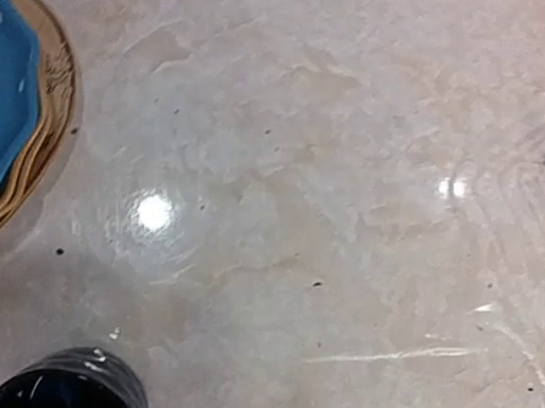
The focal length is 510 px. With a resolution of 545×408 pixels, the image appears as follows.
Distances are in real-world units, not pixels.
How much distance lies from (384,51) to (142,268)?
231 mm

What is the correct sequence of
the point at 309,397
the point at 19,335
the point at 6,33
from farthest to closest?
1. the point at 309,397
2. the point at 19,335
3. the point at 6,33

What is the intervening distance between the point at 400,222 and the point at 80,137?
0.223 m

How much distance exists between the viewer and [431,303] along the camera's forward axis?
0.346 meters

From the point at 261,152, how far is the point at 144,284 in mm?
114

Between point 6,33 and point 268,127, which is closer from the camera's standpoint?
point 6,33

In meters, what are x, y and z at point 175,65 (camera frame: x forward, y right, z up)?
(0.330, -0.065, 0.093)

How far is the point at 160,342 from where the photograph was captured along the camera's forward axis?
30.8cm

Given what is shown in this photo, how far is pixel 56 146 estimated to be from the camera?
28.4 centimetres

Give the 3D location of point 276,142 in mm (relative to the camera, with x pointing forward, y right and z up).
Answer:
(337, 2, 41)

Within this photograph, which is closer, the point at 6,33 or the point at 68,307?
the point at 6,33

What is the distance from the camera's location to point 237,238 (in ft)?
1.066

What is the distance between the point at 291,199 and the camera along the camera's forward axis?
335 millimetres

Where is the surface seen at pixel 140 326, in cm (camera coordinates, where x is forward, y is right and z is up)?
(30.6, -8.3, -7.7)

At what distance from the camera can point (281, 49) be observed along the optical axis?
1.135ft

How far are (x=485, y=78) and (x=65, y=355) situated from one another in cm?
36.8

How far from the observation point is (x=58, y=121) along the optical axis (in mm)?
289

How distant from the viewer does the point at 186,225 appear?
0.320 metres

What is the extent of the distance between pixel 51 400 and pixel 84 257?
9.5 centimetres

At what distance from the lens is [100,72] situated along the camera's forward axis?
320 mm

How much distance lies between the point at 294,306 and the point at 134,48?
0.203m

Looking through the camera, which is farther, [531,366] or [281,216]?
[531,366]

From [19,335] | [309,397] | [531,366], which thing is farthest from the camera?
[531,366]
